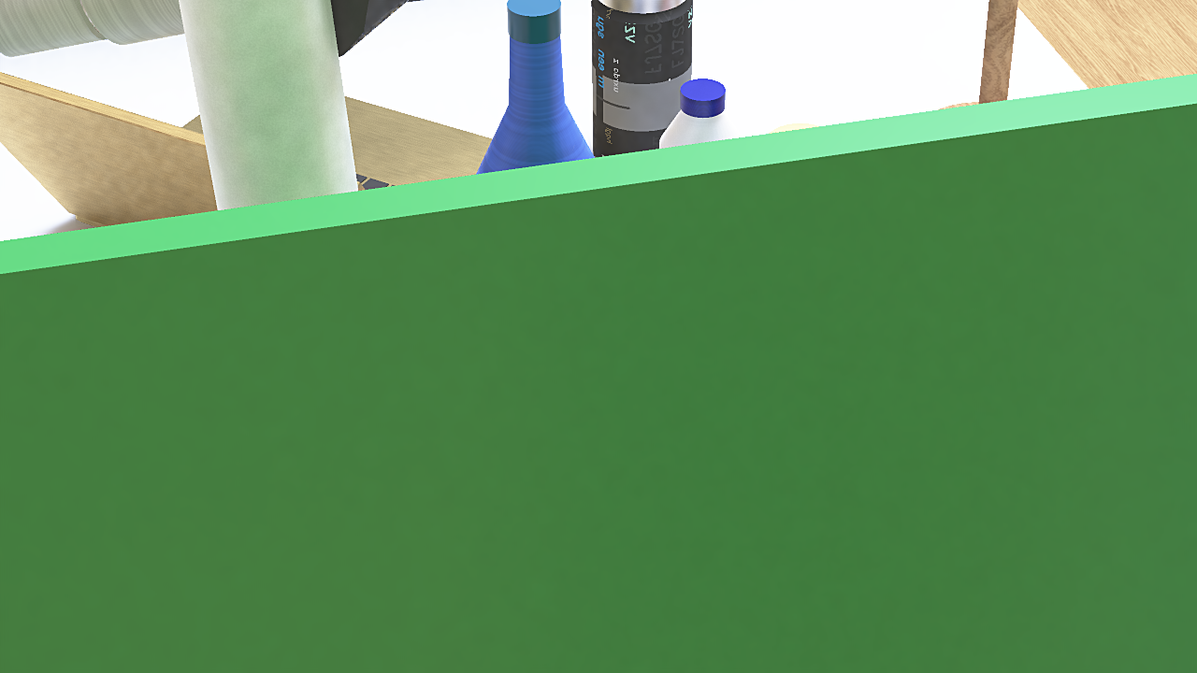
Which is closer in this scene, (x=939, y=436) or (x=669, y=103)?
(x=939, y=436)

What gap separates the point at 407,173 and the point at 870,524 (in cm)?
82.9

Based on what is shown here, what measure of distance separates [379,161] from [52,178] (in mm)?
240

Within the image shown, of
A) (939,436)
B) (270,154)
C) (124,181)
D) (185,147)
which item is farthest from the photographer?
(124,181)

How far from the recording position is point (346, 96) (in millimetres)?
1765

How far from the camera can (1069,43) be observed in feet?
12.29

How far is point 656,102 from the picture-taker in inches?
64.80

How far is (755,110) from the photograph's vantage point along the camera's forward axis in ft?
5.79

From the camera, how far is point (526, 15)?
1.25m

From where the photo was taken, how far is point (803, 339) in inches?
33.19

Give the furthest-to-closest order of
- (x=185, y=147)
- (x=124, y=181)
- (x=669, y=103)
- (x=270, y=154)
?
(x=669, y=103)
(x=124, y=181)
(x=185, y=147)
(x=270, y=154)

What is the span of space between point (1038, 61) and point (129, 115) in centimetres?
77.0

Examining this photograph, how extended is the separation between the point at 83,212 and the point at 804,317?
0.91 meters

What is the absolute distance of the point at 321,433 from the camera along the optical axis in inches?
31.98

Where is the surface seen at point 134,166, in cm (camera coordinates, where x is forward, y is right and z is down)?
(147.2, -29.7, -10.9)

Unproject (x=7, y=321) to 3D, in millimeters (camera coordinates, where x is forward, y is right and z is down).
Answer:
(754, -194, -5)

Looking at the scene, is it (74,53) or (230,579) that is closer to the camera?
(230,579)

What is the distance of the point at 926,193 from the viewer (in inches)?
32.24

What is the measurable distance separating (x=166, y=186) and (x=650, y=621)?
0.68m

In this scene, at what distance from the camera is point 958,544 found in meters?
0.92

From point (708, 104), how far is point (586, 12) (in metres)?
0.41

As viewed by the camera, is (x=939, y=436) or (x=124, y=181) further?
(x=124, y=181)

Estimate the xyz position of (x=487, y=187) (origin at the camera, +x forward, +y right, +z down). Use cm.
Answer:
(78.4, -3.8, -5.1)
